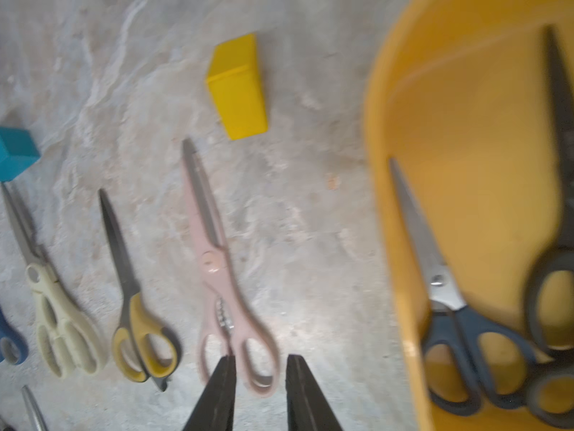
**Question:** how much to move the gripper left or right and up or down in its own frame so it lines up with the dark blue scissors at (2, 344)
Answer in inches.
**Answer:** 12.6 in to the left, then 6.6 in down

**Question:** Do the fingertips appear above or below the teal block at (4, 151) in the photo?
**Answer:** below

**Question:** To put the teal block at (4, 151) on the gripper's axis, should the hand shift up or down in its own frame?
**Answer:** up

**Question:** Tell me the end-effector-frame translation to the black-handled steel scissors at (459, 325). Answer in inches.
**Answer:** 5.0 in to the right, then 1.5 in down, then 2.0 in forward

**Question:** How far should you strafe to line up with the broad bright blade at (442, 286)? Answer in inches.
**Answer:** 4.6 in to the right

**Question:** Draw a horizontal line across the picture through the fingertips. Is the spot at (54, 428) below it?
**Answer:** yes

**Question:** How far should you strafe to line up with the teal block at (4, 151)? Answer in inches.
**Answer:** 8.9 in to the left

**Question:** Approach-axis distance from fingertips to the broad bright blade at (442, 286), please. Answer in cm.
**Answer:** 6.2 cm

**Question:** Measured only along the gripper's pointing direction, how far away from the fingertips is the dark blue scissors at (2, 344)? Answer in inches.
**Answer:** 5.4 in

